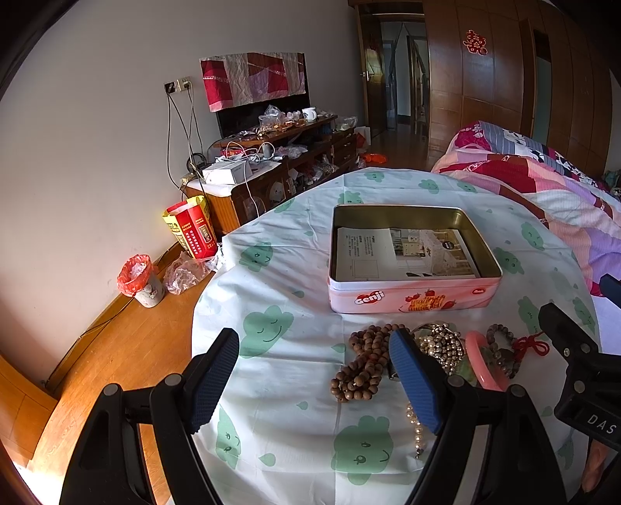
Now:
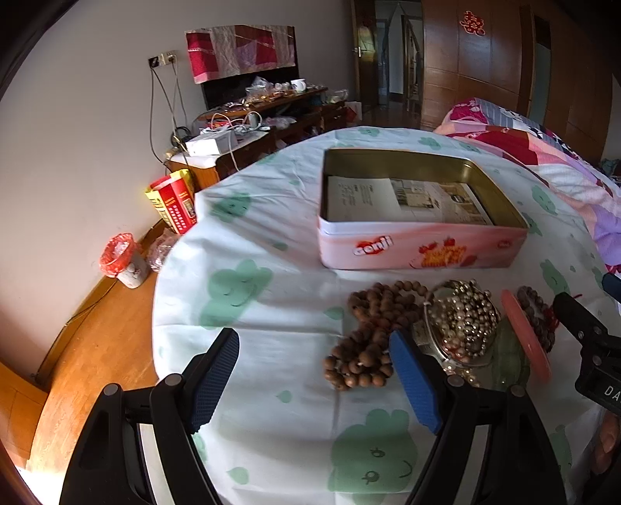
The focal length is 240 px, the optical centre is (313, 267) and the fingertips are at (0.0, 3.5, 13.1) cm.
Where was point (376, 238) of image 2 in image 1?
[372, 292]
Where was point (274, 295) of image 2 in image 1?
[294, 333]
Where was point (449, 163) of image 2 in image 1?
[443, 212]
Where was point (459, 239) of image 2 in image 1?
[438, 290]
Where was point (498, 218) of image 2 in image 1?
[481, 264]
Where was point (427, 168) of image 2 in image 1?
[422, 218]
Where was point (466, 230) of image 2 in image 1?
[444, 282]
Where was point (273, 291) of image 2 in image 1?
[293, 331]
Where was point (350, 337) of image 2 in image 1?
[348, 366]
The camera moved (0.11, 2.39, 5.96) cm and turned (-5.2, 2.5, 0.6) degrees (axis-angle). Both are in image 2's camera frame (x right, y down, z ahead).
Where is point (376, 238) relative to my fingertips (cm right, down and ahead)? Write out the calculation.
Same point in image 1: (372, 292)
Lens distortion: too large to triangulate
Estimated depth ≈ 16.6 cm
Right of the camera ≈ 4.5 cm
Down from the camera ≈ -2.1 cm
From the fingertips = (right, down, depth) − fingertips = (4.5, -2.1, 16.6) − (0.0, 3.5, 13.1) = (4.5, -5.6, 3.5) cm
Would the fingertips close on that exact spot? no
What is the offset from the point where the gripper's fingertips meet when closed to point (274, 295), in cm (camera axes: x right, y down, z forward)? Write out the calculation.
Same point in image 1: (294, 333)
Lens distortion: too large to triangulate
Estimated depth ≈ 16.7 cm
Right of the camera = (x − centre x) × depth ÷ focal length = (274 − 313) × 16.7 ÷ 240 = -2.7 cm
Down from the camera = (y − centre y) × depth ÷ focal length = (295 − 267) × 16.7 ÷ 240 = 1.9 cm
From the fingertips = (right, down, depth) − fingertips = (-2.7, 1.9, 16.7) − (0.0, 3.5, 13.1) = (-2.7, -1.6, 3.6) cm
Would the fingertips close on that exact spot? no
